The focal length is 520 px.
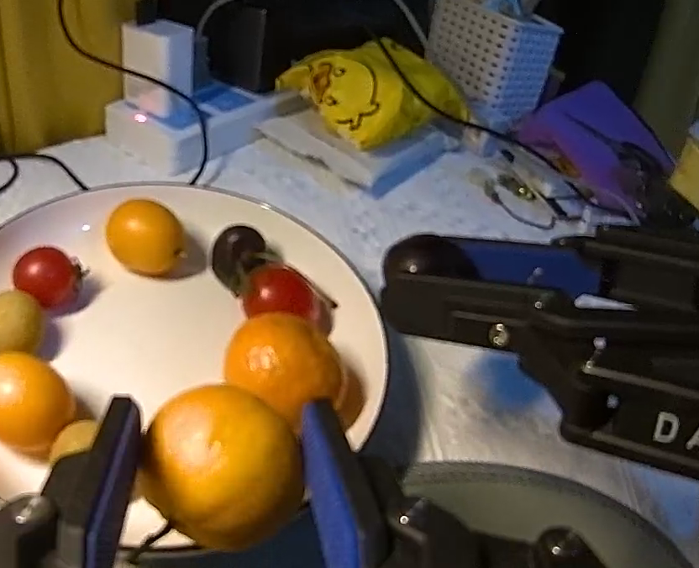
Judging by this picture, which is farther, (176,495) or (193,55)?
(193,55)

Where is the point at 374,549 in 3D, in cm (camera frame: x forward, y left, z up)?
(7.4, -0.6, -4.1)

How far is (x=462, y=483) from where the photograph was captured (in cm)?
19.1

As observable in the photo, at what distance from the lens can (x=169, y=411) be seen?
109 millimetres

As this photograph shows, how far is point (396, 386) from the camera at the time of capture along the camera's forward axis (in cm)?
22.3

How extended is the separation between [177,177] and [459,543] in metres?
0.278

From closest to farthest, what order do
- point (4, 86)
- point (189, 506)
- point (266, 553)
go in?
point (189, 506) → point (266, 553) → point (4, 86)

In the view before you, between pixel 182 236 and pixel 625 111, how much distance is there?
0.497 m

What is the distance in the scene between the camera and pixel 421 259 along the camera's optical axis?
15.6 centimetres

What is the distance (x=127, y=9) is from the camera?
0.878 feet

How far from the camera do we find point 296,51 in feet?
1.154

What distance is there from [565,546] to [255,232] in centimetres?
18.4

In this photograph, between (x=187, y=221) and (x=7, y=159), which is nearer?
(x=187, y=221)

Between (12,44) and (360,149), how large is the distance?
0.232 m

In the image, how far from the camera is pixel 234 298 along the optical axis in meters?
0.227

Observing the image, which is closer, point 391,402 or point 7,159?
point 391,402

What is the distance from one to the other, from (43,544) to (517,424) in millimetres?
206

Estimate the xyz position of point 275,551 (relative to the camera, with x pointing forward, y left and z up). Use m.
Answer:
(0.152, 0.020, -0.088)

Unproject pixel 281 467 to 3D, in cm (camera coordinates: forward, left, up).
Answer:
(10.9, 1.4, -4.1)

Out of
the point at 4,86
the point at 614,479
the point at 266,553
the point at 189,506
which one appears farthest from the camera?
the point at 4,86

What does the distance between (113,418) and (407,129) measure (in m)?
0.306

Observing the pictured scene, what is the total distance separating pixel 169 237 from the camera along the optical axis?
21.2cm

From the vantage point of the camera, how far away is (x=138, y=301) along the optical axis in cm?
21.1
